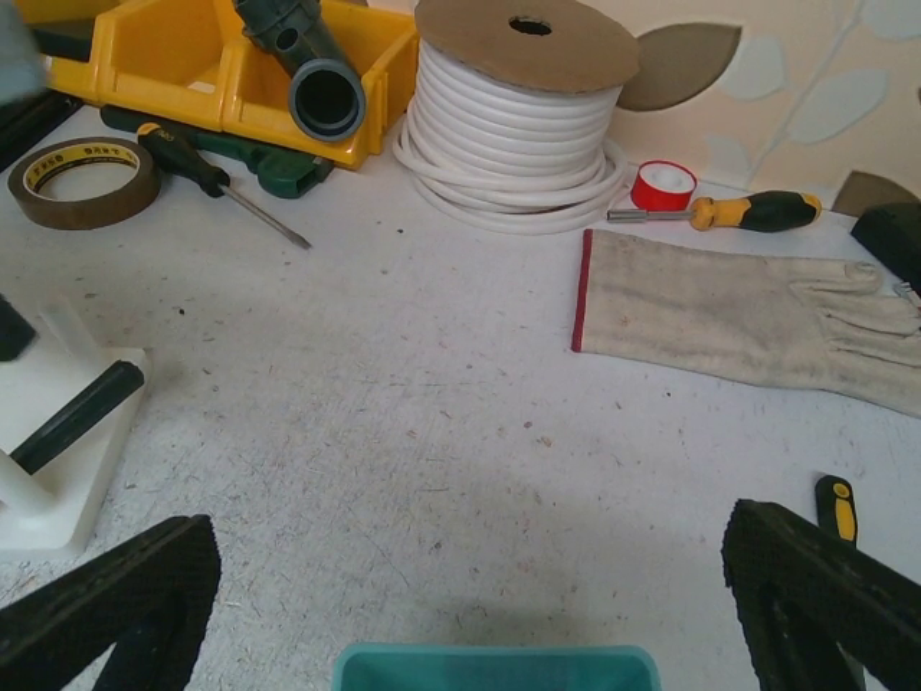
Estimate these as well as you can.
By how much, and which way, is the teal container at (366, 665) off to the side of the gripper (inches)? left by 1.3
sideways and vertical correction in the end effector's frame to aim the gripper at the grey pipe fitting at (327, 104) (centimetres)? left by 10.9 and up by 4.3
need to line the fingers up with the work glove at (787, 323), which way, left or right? right
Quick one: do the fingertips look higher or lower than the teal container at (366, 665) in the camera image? higher
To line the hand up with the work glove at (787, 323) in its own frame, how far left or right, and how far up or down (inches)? right by 8.5 and down by 3.2
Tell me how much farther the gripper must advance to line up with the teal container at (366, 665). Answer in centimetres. 4.9
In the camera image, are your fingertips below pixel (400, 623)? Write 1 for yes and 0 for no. 0
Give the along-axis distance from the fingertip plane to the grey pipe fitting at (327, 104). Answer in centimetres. 39.8
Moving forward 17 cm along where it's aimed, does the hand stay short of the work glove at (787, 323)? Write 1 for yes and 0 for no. 1
